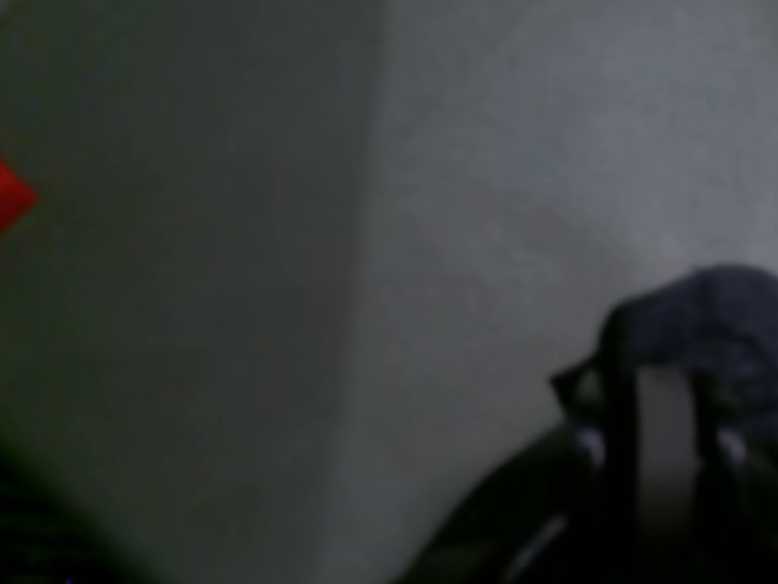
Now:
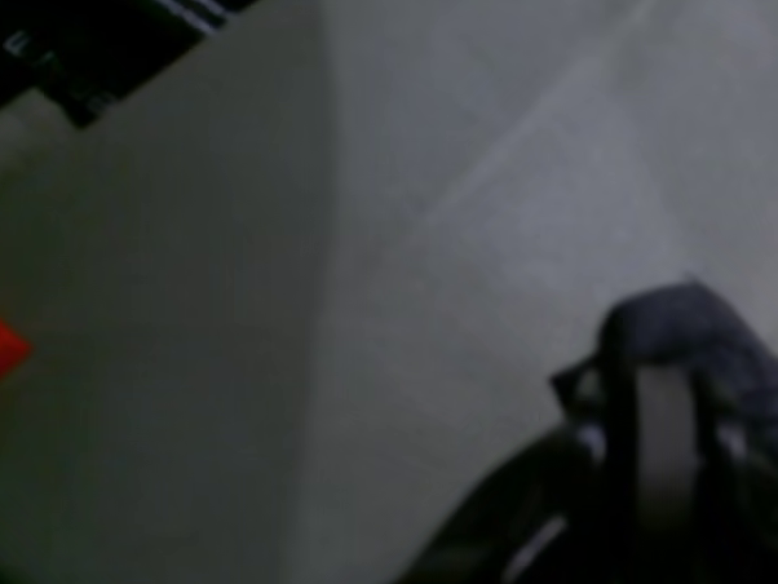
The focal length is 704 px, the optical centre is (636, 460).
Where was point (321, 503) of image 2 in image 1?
[371, 384]
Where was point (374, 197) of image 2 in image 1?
[432, 31]
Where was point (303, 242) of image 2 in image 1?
[349, 82]
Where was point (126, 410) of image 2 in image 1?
[149, 271]
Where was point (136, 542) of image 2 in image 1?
[162, 421]
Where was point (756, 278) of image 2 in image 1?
out of view
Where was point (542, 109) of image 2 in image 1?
out of view
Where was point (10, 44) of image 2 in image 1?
out of view
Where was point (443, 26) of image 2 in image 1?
out of view
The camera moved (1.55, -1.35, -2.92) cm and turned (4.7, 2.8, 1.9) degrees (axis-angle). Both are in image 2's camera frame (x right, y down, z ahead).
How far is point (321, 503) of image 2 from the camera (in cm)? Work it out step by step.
Same point in image 1: (371, 384)
Lens distortion: small
Without the rotation = (371, 384) rotated by (-4.7, -2.8, -1.9) degrees = (331, 451)
Disparity in y = 451 - 503 = -52 px
Pixels from centre = 451 - 460 = -9 px
Depth = (focal length · move down - pixels from centre · move ahead) / disparity = (704 · (-1.35) - (-9) · (-2.92)) / (-52) = (-950.4 - 26.28) / (-52) = -976.68 / (-52) = 18.8 cm
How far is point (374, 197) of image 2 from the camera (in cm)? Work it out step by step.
Same point in image 1: (432, 31)
Lens distortion: small
Without the rotation = (432, 31) rotated by (-4.7, -2.8, -1.9) degrees = (391, 108)
Disparity in y = 108 - 197 = -89 px
Pixels from centre = 108 - 460 = -352 px
Depth = (focal length · move down - pixels from centre · move ahead) / disparity = (704 · (-1.35) - (-352) · (-2.92)) / (-89) = (-950.4 - 1027.84) / (-89) = -1978.24 / (-89) = 22.2 cm
